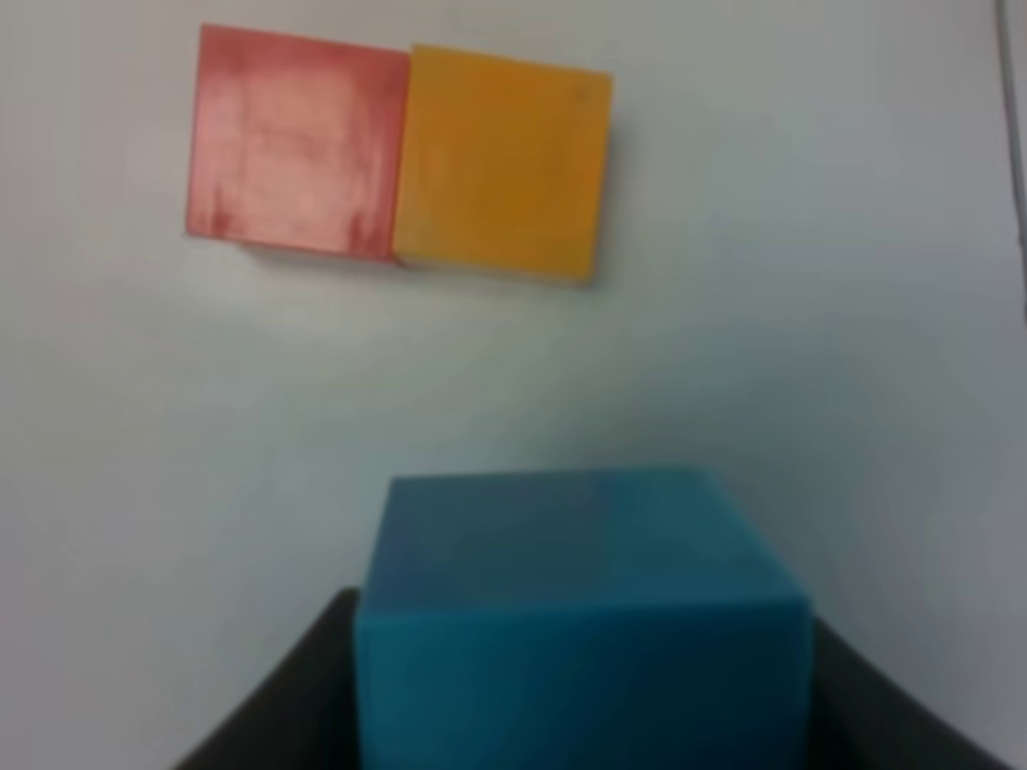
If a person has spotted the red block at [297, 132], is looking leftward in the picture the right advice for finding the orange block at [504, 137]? no
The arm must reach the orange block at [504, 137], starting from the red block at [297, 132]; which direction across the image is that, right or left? right
